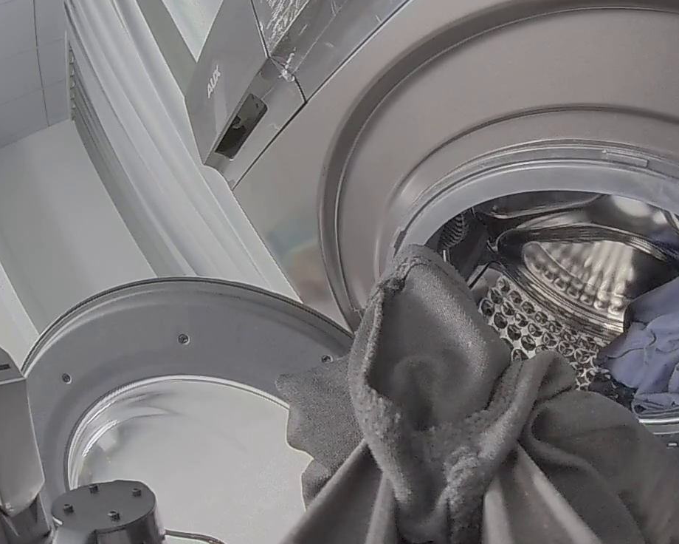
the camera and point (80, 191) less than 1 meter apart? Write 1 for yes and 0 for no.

0

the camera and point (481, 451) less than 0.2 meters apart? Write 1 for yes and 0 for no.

1

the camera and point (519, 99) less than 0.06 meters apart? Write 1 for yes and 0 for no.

0

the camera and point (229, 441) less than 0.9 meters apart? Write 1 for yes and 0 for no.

1

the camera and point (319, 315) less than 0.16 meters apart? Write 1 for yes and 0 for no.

0

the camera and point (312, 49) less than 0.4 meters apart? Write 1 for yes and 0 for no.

1

